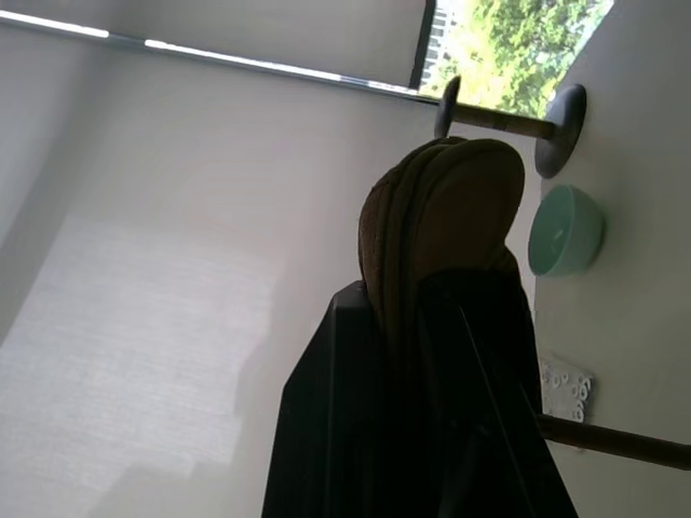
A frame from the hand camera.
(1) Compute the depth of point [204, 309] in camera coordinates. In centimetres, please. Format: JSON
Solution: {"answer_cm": 74.5}
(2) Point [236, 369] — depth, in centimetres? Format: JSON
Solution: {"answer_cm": 72.2}
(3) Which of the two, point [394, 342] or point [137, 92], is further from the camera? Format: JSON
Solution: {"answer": "point [137, 92]"}
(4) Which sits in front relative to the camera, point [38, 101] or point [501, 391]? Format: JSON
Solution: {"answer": "point [501, 391]"}
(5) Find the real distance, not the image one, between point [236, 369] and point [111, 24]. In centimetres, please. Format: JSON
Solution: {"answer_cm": 80.2}
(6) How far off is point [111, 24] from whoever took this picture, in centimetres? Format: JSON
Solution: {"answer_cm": 91.7}
